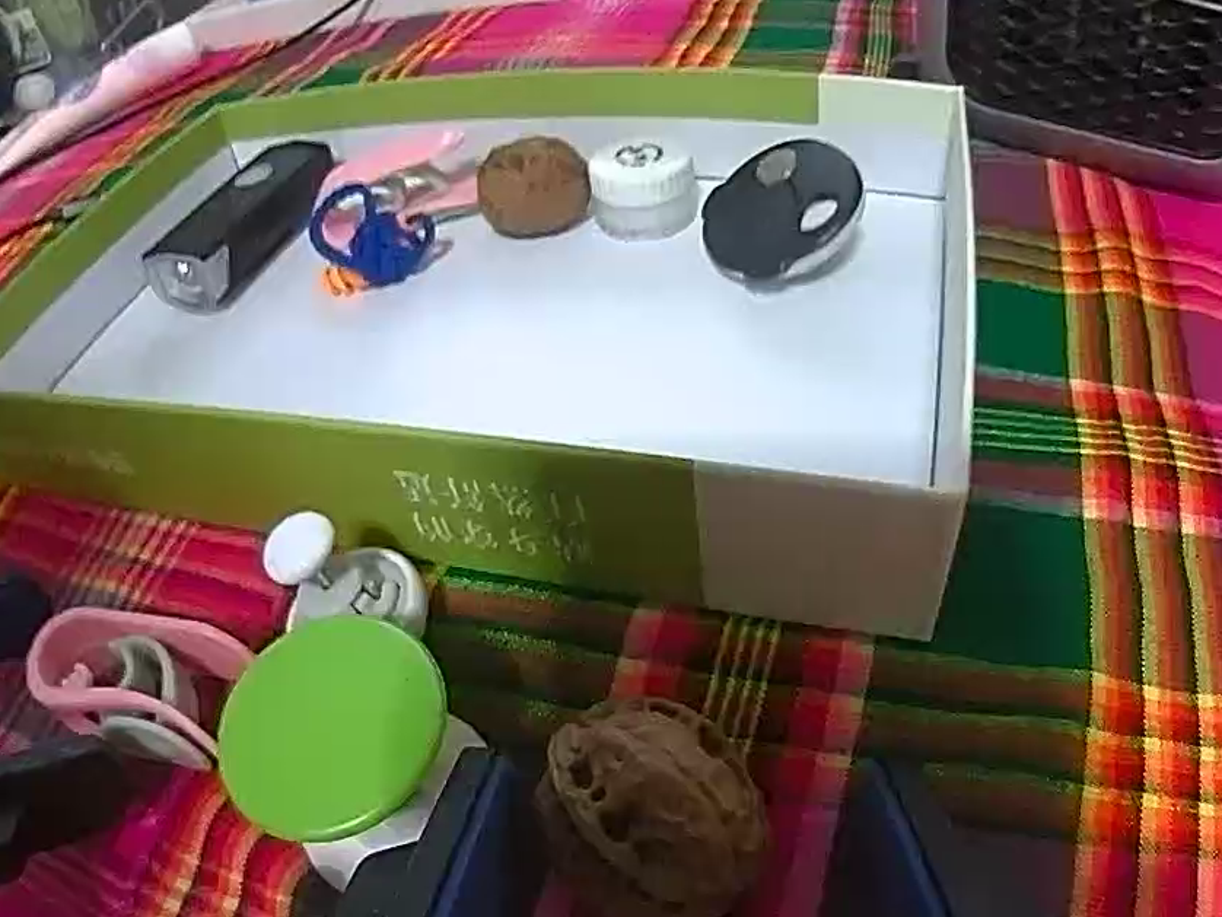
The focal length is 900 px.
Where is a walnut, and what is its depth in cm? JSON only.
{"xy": [654, 817], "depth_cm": 10.2}
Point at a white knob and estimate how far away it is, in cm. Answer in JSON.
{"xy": [337, 573], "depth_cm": 13.6}
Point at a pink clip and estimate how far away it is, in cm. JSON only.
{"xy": [118, 678], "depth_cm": 13.5}
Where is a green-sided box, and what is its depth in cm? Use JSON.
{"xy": [804, 544], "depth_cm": 12.8}
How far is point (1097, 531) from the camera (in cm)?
15.1
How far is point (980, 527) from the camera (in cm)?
15.4
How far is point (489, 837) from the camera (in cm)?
10.0
